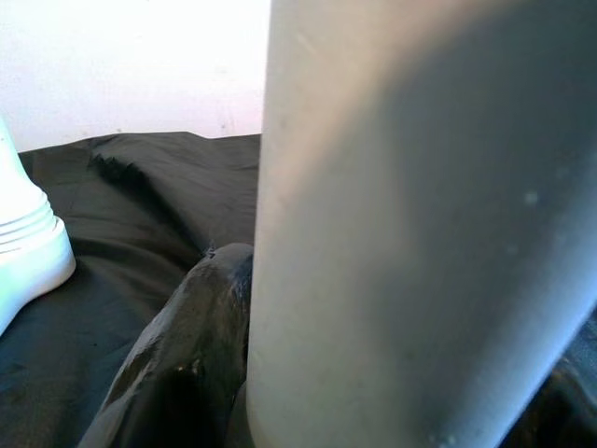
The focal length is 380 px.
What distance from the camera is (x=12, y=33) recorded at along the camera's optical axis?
447mm

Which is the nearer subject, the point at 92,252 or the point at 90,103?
the point at 92,252

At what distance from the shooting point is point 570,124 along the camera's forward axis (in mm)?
43

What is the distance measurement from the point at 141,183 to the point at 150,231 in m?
0.077

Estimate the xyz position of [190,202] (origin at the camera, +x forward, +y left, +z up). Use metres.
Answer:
(0.302, 0.088, 0.014)

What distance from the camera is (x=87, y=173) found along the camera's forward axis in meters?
0.360

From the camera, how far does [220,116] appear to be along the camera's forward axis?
0.516 meters

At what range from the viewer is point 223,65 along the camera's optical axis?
1.621 ft

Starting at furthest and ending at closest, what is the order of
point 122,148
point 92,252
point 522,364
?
point 122,148, point 92,252, point 522,364

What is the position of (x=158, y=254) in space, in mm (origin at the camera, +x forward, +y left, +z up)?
(249, 94, -23)

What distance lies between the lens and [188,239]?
255mm

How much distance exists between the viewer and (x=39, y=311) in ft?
0.682

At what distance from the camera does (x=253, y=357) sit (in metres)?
0.064

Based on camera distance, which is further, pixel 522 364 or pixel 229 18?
pixel 229 18

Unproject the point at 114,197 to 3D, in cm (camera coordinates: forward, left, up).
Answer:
(31.8, 15.8, 1.9)

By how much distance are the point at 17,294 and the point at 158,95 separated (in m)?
0.349

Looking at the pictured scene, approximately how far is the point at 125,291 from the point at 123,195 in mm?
127

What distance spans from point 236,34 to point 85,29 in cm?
18.2

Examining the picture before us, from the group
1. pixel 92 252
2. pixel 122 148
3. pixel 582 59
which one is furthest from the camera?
pixel 122 148

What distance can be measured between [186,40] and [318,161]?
1.634ft

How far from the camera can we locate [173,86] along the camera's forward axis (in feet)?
1.618

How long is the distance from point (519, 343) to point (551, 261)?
0.60 inches

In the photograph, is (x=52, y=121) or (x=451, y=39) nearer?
(x=451, y=39)
